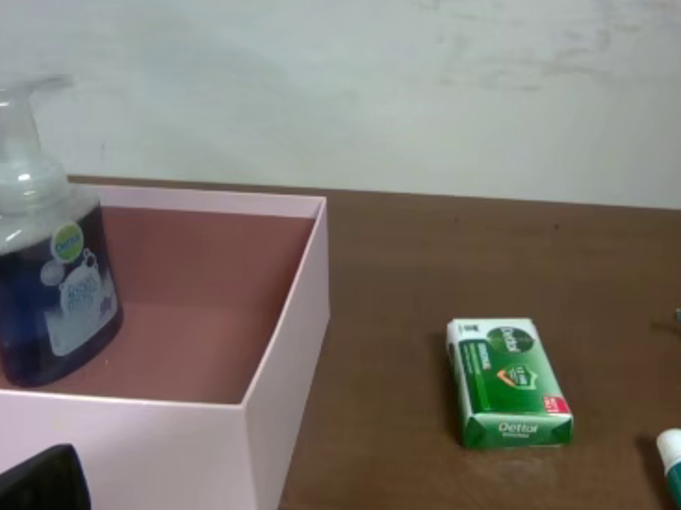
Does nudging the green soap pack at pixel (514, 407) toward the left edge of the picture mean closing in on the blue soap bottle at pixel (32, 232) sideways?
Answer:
Yes.
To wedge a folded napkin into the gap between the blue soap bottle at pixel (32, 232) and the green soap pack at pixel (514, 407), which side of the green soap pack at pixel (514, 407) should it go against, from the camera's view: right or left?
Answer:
Left.
